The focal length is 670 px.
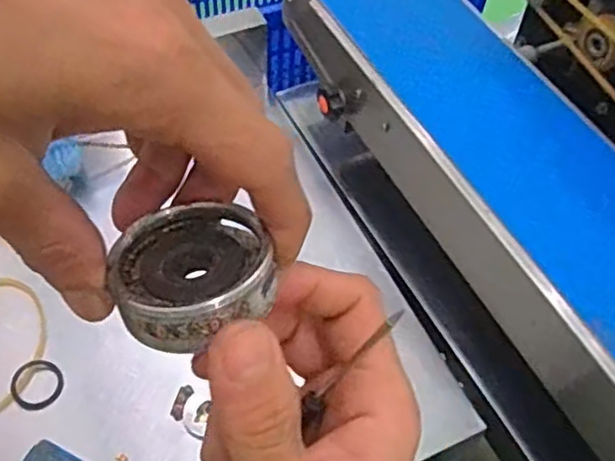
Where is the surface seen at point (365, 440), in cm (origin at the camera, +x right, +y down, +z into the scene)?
(1.8, 6.6, 21.1)

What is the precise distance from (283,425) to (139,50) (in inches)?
4.14

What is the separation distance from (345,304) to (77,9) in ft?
0.41

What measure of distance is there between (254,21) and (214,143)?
59.8cm

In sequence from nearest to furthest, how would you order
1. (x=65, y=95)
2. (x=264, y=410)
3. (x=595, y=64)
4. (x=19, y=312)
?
(x=65, y=95), (x=264, y=410), (x=595, y=64), (x=19, y=312)

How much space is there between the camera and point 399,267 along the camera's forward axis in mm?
668

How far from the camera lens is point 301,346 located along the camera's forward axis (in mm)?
240

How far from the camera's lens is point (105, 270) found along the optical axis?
0.625ft

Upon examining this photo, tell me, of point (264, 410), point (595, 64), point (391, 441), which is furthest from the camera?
point (595, 64)

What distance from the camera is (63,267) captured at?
0.598 feet

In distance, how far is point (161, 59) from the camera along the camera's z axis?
14.8 cm

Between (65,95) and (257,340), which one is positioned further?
(257,340)

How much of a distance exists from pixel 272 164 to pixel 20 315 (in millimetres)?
603

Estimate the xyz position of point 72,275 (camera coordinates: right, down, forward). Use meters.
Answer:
(-0.066, 0.012, 0.185)

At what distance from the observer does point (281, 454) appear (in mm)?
183

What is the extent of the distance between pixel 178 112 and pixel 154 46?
0.055 ft

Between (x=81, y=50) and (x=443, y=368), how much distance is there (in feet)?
1.72

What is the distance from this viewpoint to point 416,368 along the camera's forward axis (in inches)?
23.73

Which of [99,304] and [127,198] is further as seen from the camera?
[127,198]

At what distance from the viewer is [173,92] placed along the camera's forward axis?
0.15 m

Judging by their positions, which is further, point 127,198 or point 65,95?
point 127,198

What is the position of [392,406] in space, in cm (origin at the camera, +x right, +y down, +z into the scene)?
(2.7, 5.7, 21.6)

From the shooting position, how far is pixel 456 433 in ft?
1.85
